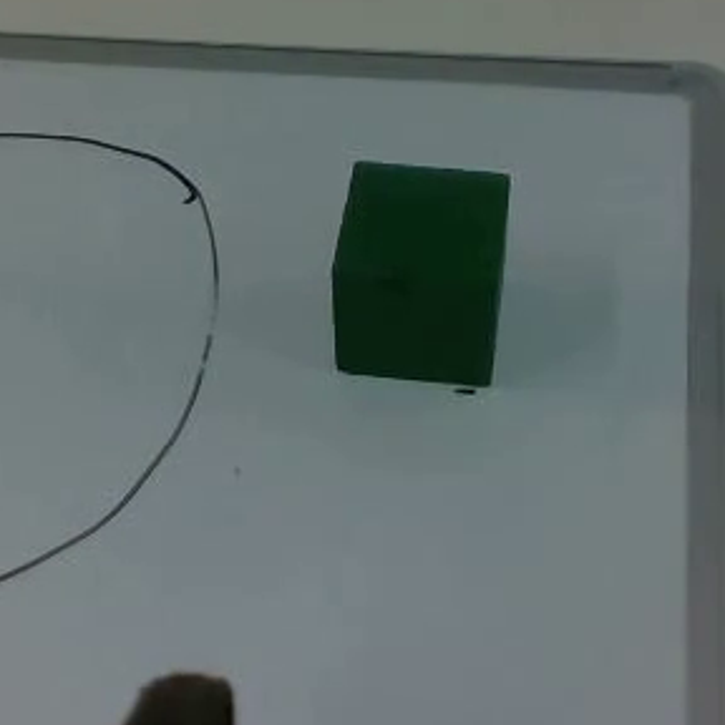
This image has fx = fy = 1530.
the dark green cube at x=416, y=275 est. width: 2.0 inches
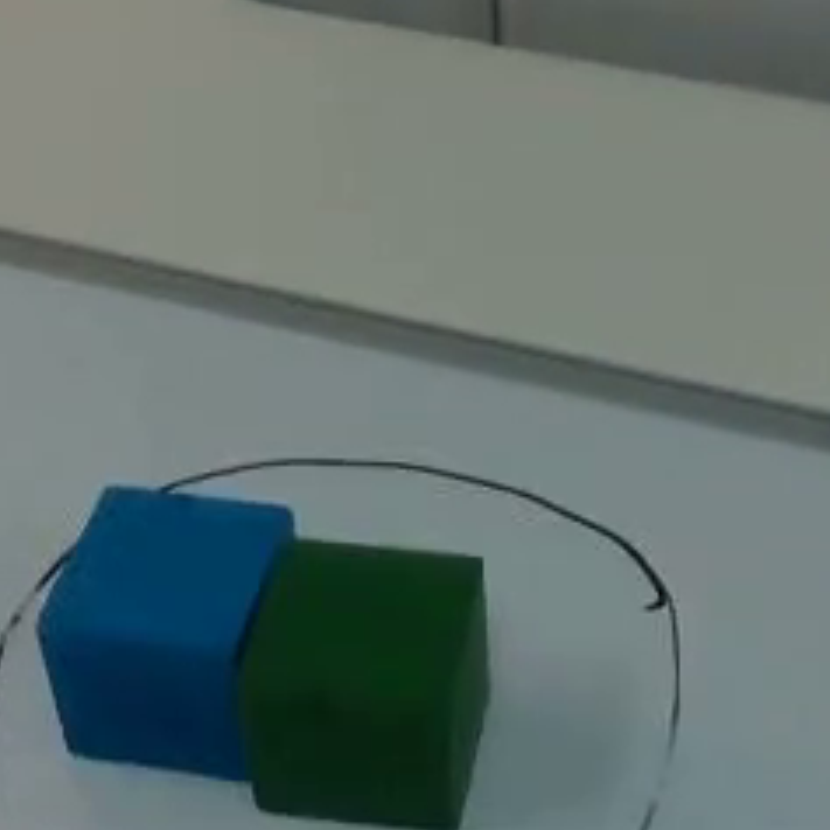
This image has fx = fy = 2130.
the blue cube at x=152, y=604 est. width: 1.9 inches
